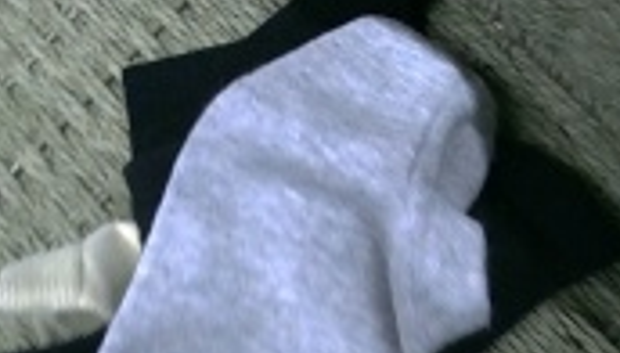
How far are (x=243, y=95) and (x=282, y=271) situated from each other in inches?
1.58

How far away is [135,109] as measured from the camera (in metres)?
0.22

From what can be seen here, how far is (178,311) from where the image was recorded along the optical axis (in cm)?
16.7

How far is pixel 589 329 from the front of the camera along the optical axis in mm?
212

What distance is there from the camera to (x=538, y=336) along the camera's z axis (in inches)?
8.40

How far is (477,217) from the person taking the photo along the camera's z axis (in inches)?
8.15

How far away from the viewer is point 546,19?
202 millimetres

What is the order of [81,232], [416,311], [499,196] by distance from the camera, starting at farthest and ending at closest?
[81,232] → [499,196] → [416,311]

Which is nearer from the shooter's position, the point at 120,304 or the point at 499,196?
the point at 120,304

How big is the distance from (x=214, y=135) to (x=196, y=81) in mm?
60

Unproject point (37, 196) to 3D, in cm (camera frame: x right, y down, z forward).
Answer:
(-8.5, 0.6, 24.0)

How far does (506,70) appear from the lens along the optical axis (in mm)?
225

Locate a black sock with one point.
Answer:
(553, 225)

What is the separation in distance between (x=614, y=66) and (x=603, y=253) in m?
0.05

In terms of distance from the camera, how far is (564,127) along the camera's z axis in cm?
22.1

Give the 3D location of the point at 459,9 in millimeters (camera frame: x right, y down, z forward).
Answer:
(42, -47, 229)

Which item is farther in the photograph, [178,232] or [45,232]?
[45,232]

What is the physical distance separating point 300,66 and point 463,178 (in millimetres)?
47
